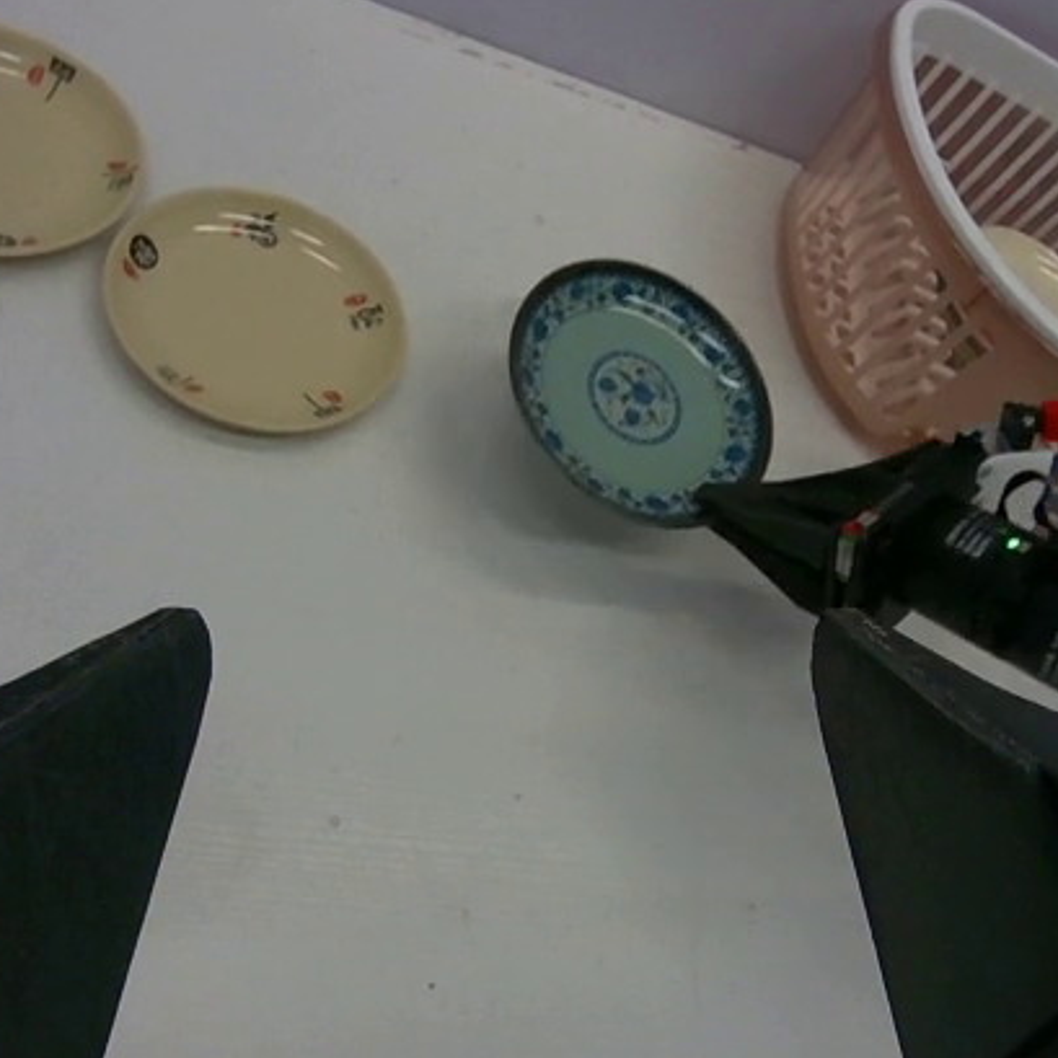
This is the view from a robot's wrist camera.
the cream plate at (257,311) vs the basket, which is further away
the basket

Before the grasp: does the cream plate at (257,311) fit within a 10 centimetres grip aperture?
no

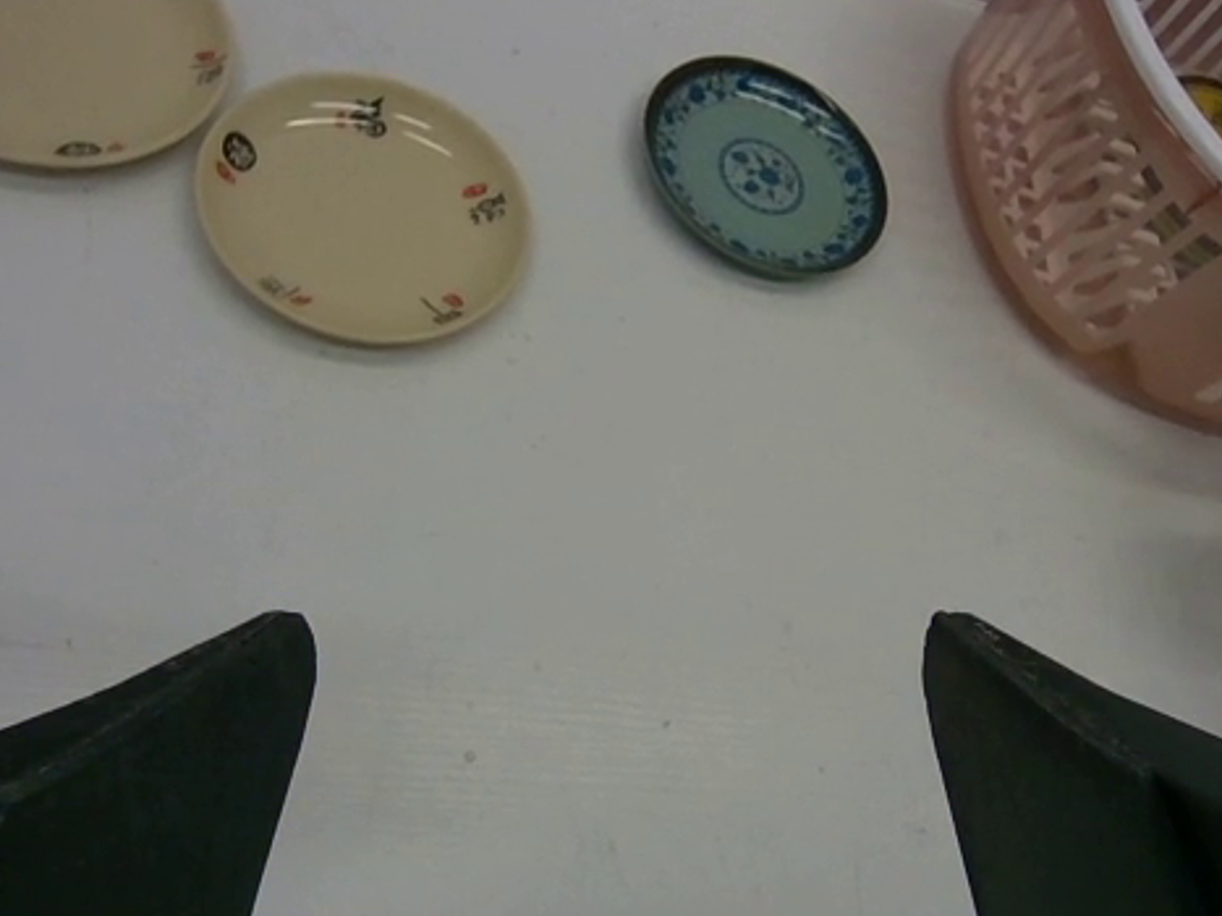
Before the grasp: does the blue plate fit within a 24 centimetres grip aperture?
yes

